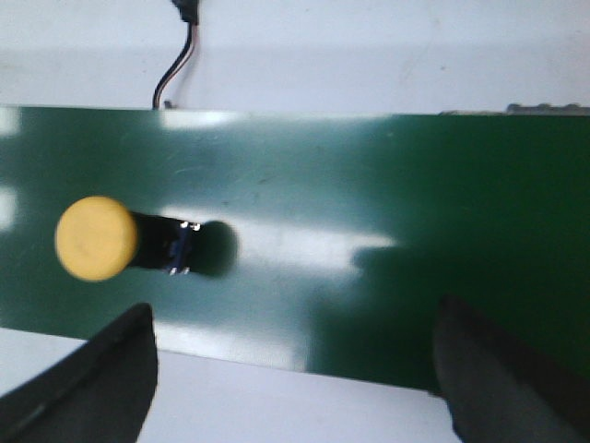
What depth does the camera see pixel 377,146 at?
0.254 m.
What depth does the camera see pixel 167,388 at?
0.339 m.
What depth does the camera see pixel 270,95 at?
0.345 m.
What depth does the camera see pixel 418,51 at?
0.327 m.
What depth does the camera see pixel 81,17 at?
0.390 m.
